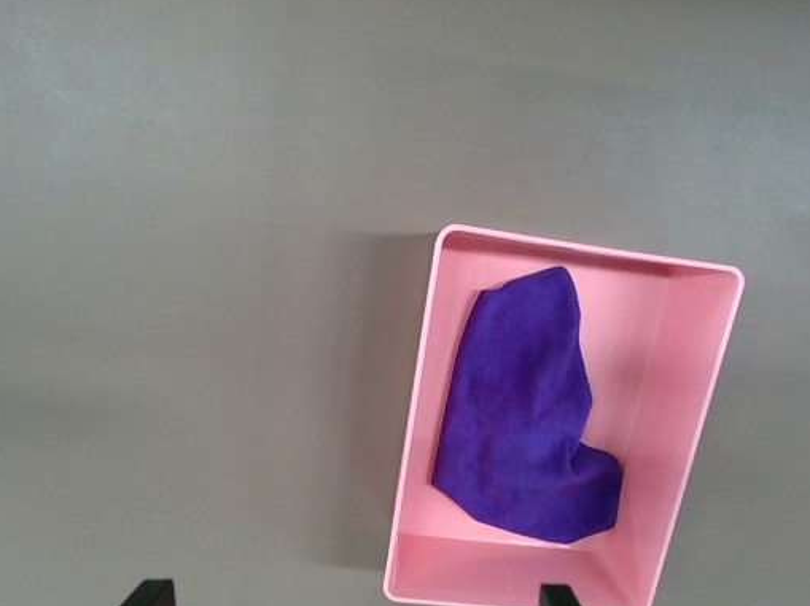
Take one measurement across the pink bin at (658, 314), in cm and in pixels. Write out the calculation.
Physical span ≈ 25.0 cm
Opposite edges: (411, 410), (694, 453)
Apparent span = √((694 − 411)² + (453 − 410)²) = 286 px
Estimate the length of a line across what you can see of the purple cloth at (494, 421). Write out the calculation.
Physical span ≈ 14.4 cm
Opposite edges: (442, 435), (591, 397)
Apparent span = √((591 − 442)² + (435 − 397)²) = 154 px
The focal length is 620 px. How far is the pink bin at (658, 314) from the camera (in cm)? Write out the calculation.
Depth = focal length × physical span / apparent span = 620 × 25.0 / 286 = 54.2 cm
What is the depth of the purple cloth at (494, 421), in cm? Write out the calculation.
Depth = focal length × physical span / apparent span = 620 × 14.4 / 154 = 58.0 cm
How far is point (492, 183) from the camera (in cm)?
53.4
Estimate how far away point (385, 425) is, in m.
0.590
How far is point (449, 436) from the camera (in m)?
0.587
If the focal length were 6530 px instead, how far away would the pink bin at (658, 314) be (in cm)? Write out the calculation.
Depth = focal length × physical span / apparent span = 6530 × 25.0 / 286 = 570.8 cm
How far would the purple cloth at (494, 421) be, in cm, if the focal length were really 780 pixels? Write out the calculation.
Depth = focal length × physical span / apparent span = 780 × 14.4 / 154 = 72.9 cm
